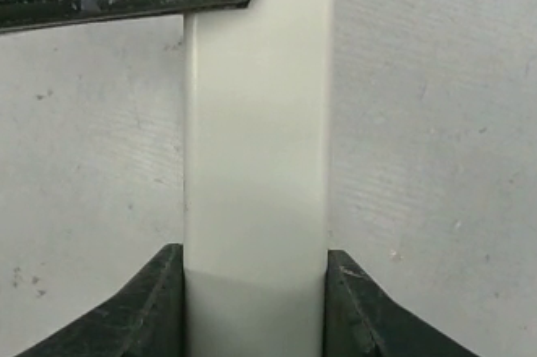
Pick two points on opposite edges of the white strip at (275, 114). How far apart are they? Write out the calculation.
Actual span ≈ 2.6 cm
Endpoints: (187, 114), (328, 115)
Apparent span = √((328 − 187)² + (115 − 114)²) = 141 px
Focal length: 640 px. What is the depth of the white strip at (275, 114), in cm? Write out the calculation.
Distance = focal length × actual span ÷ apparent span = 640 × 2.6 ÷ 141 = 11.8 cm
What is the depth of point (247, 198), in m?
0.121
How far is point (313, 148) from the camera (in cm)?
11.9
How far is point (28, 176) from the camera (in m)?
0.350
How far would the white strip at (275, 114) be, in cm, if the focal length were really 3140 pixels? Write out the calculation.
Distance = focal length × actual span ÷ apparent span = 3140 × 2.6 ÷ 141 = 57.9 cm
